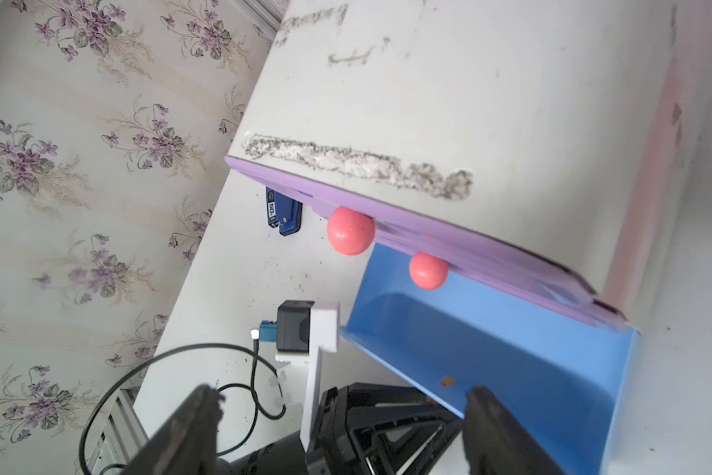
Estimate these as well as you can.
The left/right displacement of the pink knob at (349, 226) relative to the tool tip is 0.7 cm right.
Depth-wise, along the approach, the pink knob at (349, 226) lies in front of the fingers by 8.5 cm.
